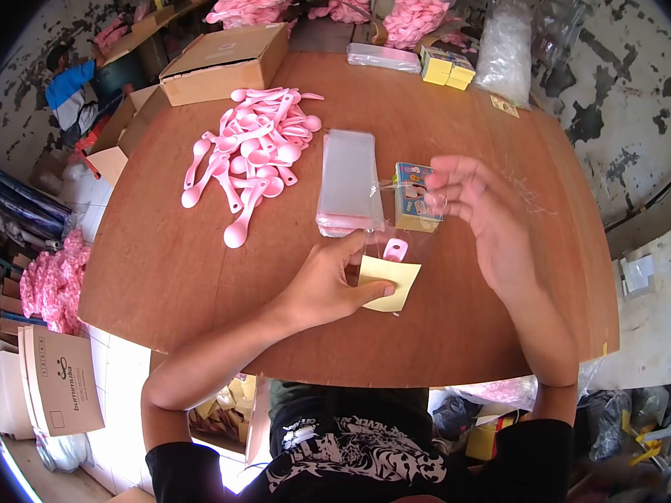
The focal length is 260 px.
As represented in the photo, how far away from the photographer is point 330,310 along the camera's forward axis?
0.249m

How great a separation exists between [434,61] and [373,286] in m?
0.590

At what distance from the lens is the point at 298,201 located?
386 millimetres

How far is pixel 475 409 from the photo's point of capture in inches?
37.45

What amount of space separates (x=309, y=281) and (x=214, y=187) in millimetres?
260

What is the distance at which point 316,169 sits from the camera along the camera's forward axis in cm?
41.0

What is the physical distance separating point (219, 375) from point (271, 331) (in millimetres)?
91

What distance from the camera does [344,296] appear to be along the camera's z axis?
25.3 centimetres

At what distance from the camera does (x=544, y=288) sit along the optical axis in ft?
1.158

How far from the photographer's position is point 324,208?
1.173 ft

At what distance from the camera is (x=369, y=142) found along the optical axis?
41.2cm

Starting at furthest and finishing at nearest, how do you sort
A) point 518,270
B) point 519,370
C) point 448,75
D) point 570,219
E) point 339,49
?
point 339,49
point 448,75
point 570,219
point 519,370
point 518,270

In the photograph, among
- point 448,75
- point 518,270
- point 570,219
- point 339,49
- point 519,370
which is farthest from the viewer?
point 339,49

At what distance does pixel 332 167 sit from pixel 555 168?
0.600 metres

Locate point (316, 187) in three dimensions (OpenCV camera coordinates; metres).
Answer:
(-0.030, -0.098, 0.394)

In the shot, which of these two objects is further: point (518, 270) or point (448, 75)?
point (448, 75)

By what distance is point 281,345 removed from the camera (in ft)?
1.032

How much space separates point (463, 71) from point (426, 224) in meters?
0.478

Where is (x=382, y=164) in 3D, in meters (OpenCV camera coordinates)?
(0.078, -0.147, 0.416)

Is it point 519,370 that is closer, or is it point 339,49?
point 519,370

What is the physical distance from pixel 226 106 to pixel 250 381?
86.4cm

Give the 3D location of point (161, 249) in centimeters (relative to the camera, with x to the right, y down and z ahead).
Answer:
(-27.9, -0.5, 35.0)

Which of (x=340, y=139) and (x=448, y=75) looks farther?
(x=448, y=75)
